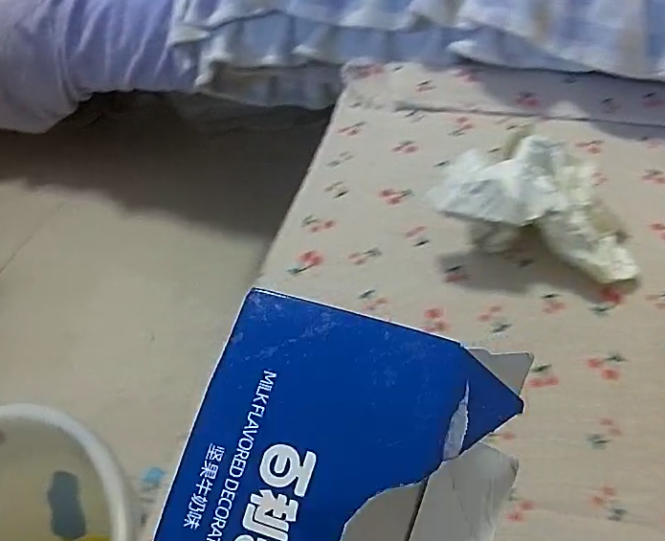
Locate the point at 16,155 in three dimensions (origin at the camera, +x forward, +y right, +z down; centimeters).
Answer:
(123.3, -71.3, -30.9)

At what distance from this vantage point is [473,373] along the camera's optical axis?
0.355ft

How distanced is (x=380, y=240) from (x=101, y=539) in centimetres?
30.4

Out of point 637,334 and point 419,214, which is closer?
point 637,334

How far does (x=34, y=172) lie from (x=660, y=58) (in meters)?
1.171

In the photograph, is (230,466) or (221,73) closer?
(230,466)

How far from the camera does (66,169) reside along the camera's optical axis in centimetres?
110.3

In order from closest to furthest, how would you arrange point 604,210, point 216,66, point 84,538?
point 604,210 → point 84,538 → point 216,66

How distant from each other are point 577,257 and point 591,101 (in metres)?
0.158

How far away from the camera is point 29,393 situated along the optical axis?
716mm

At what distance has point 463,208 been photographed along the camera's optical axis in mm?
261

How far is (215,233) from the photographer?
84.0 cm

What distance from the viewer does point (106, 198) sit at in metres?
0.981

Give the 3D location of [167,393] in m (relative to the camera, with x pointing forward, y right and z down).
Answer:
(0.663, -0.193, 0.141)

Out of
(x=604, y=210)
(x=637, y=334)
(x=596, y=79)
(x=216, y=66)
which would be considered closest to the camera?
(x=637, y=334)

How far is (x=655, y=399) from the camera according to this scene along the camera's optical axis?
0.726ft

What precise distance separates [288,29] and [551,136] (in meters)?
0.229

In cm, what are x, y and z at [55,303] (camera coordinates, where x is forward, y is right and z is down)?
(83.0, -41.8, 3.5)

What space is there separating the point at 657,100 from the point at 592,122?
5.2 centimetres

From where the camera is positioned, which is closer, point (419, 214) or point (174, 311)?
point (419, 214)

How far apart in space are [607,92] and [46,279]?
0.834 metres

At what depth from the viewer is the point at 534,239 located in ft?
0.957

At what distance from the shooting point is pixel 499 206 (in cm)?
25.5
